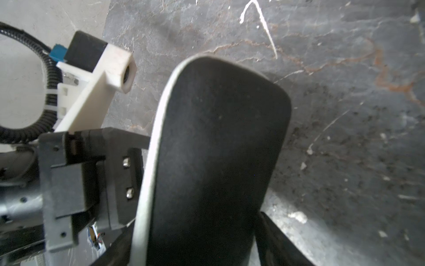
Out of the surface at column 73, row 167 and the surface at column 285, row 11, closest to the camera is the surface at column 73, row 167.
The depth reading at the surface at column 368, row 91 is 10 centimetres.
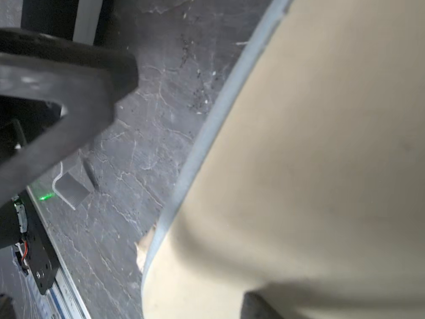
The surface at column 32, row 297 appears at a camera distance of 37 centimetres.
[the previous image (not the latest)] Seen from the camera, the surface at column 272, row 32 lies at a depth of 14 centimetres.
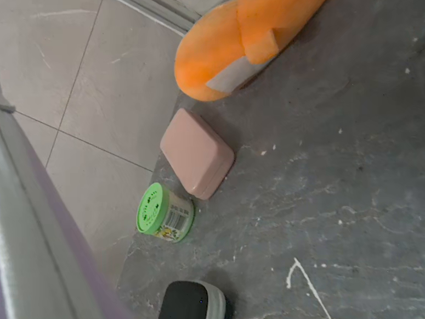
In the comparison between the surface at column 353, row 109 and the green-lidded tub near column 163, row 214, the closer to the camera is the surface at column 353, row 109.
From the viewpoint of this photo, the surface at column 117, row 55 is 73 centimetres away.
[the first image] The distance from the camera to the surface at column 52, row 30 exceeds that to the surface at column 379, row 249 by 25 centimetres.
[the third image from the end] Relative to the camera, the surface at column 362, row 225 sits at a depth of 10 centimetres.
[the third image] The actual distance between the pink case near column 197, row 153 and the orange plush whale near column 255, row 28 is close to 15 centimetres.
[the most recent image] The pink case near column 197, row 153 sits 51 centimetres from the camera.
